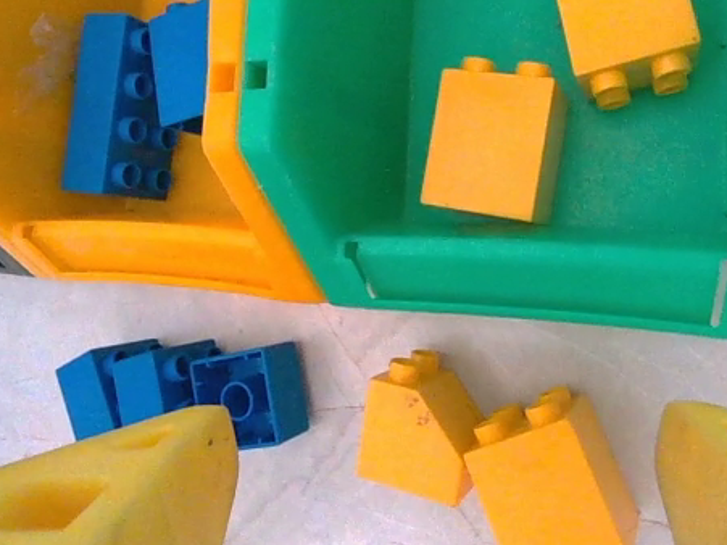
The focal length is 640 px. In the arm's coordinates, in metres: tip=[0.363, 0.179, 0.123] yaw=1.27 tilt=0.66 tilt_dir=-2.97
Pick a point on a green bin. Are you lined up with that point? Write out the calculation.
Green bin: pixel (540, 276)
Where the gripper would land if it went straight down: (562, 351)
Offset right in the picture ≈ 0.002 m
Offset up in the picture ≈ 0.023 m
Picture right, in the arm's axes = (cos(yaw), sin(yaw)) = (cos(1.27), sin(1.27)) = (0.296, 0.955)
Picture up, in the arm's axes = (-sin(yaw), cos(yaw)) = (-0.955, 0.296)
Move = offset right · picture right + offset up · picture up = 0.002 · (0.296, 0.955) + 0.023 · (-0.955, 0.296) = (-0.021, 0.009) m
Target = tip + move = (0.363, 0.179) + (-0.021, 0.009) = (0.342, 0.188) m
Distance to move = √((-0.021)² + 0.009²) = 0.023 m
Lined up (within 0.02 m)? 0.023 ≥ 0.02, so no
